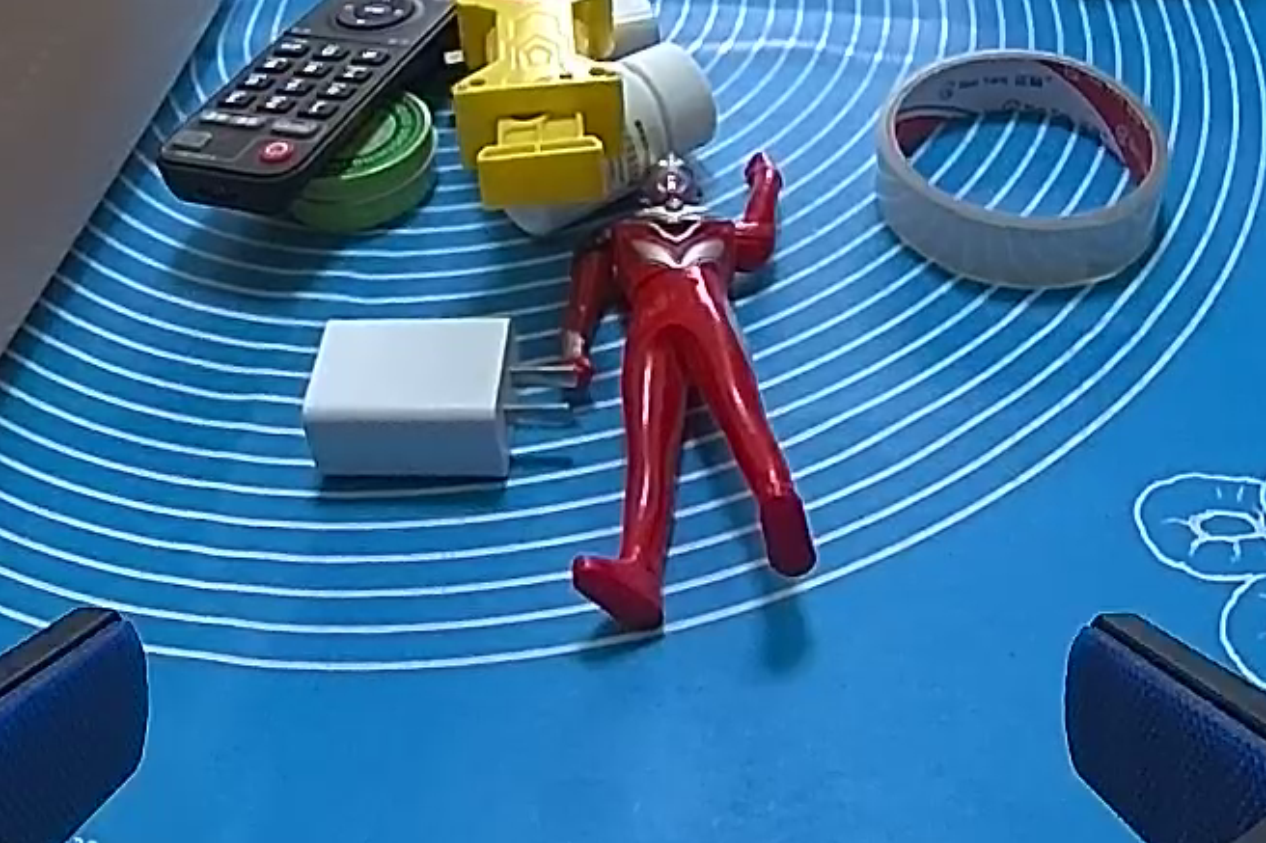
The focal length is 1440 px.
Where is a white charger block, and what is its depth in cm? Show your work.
Position in the image: (404, 398)
Edges: (303, 398), (506, 398)
Size in the image = 506 - 303 = 203 px
True size ≈ 4.7 cm
Distance from the camera = focal length * true size / size in the image = 1440 * 4.7 / 203 = 33.3 cm
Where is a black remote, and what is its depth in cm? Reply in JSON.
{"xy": [371, 41], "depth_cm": 43.1}
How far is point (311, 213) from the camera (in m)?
0.400
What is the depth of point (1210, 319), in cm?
35.3
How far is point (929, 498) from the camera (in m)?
0.318
